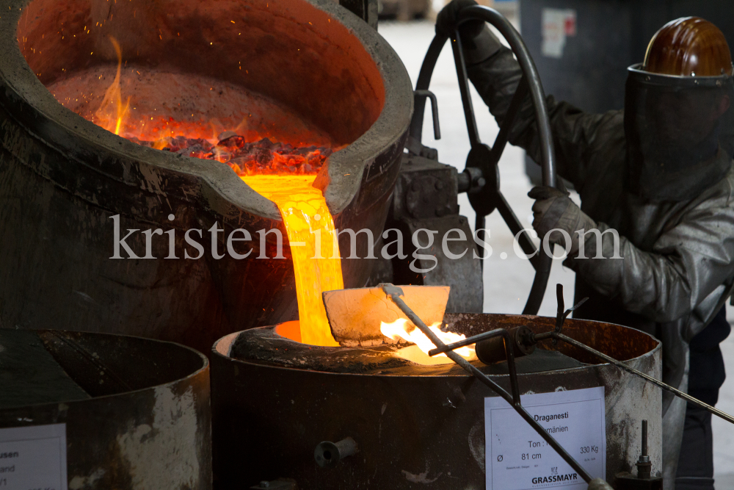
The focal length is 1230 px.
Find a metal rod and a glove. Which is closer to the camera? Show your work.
Metal rod: pixel (488, 381), depth ≈ 243.7 cm
Glove: pixel (558, 217), depth ≈ 370.6 cm
Compare the depths: 243.7 < 370.6
Closer: metal rod
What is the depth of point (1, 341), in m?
2.654
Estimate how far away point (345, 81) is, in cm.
364.8
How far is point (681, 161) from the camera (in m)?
3.721
